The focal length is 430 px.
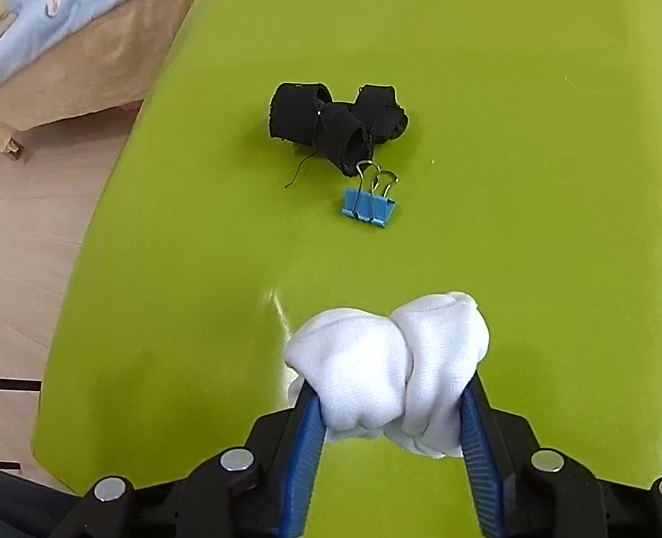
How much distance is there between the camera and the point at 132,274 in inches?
11.04

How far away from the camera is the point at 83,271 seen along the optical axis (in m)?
0.305

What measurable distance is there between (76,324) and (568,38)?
0.407 metres

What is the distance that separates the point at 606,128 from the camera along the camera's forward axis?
0.198m

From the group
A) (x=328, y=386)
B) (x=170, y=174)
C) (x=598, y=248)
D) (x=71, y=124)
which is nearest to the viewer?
(x=328, y=386)

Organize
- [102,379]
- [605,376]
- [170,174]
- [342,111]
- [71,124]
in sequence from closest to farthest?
[605,376] → [342,111] → [102,379] → [170,174] → [71,124]

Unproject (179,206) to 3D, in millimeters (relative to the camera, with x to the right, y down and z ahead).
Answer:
(-106, -42, 285)

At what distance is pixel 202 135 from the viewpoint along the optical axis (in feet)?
0.999

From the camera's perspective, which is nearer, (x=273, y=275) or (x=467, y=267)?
(x=467, y=267)

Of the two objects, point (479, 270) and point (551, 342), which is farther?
point (479, 270)

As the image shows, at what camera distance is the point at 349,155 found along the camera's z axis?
0.722 ft

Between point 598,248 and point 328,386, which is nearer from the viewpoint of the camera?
point 328,386

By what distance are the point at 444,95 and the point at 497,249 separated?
107 millimetres

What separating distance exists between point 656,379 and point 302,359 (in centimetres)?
15.9

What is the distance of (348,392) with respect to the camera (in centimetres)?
10.7

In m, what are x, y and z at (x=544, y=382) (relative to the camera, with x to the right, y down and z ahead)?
(0.093, 0.051, 0.169)

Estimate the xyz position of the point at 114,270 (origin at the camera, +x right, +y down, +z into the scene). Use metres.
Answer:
(-0.159, 0.001, 0.289)

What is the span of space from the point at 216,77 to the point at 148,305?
193 mm

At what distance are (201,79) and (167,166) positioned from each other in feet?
0.296

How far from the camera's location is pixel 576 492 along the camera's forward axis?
62mm

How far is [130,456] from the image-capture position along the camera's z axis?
0.759 feet

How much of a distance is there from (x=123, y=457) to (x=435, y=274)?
8.65 inches

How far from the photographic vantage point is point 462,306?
0.389ft
